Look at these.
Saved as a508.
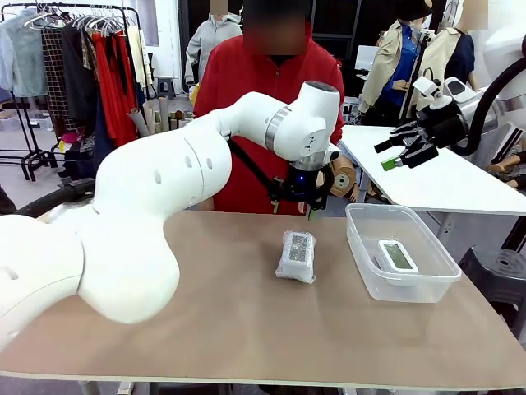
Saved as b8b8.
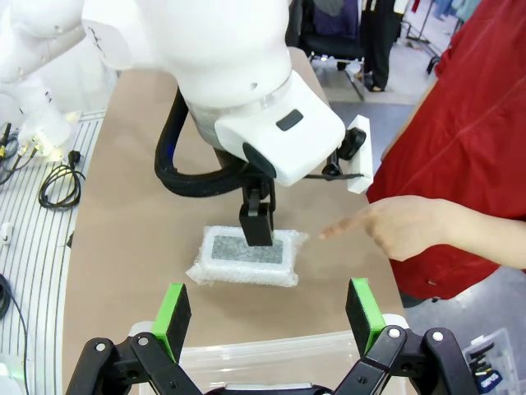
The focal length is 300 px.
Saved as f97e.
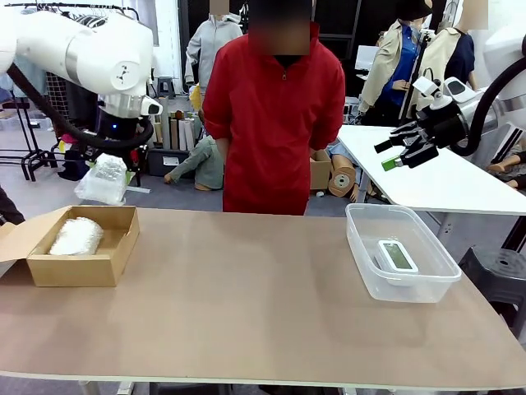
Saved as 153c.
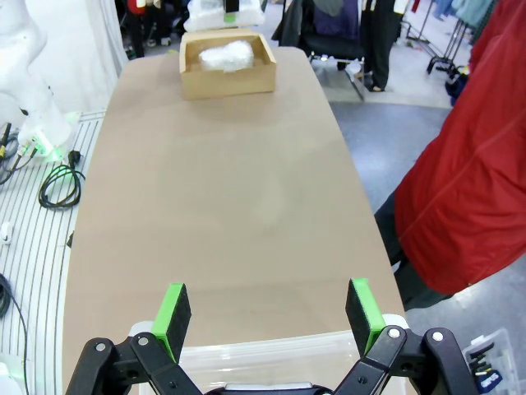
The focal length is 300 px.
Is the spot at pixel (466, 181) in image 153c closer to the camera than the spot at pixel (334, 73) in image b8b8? yes
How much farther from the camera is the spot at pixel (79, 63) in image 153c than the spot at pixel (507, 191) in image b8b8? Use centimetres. 114.4 centimeters
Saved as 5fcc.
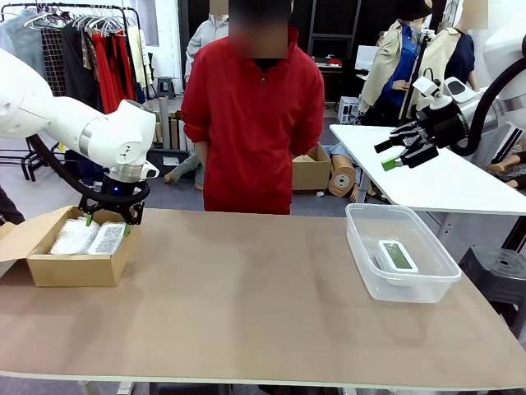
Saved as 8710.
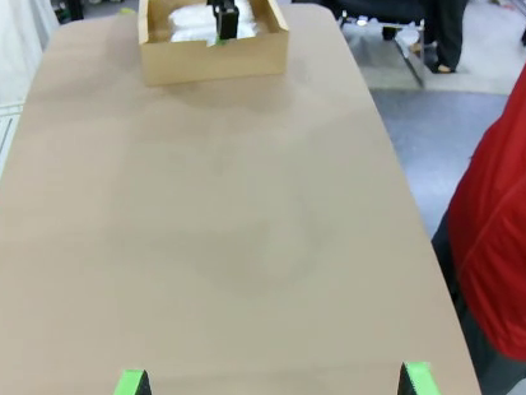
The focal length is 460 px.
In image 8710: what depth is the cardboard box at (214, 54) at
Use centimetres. about 74.2 centimeters
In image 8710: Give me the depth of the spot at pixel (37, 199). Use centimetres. about 60.5 centimeters
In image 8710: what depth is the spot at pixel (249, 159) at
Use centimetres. about 66.0 centimeters
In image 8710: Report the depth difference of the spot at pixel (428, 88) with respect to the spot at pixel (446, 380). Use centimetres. about 186.3 centimeters
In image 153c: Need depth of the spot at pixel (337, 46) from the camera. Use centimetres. about 191.8 centimeters
